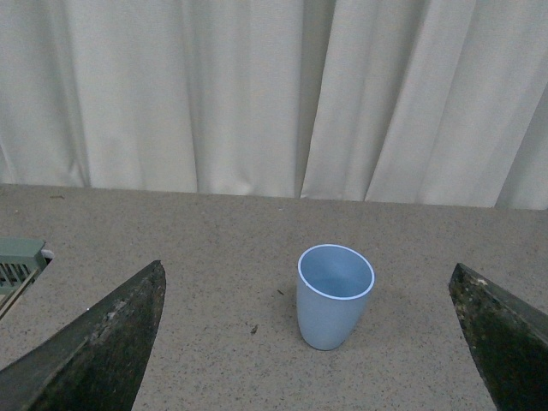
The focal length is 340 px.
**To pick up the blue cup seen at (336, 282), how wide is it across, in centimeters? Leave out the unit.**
7.2

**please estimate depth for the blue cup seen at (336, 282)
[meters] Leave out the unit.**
0.404

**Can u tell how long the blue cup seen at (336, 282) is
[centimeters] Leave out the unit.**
11.3

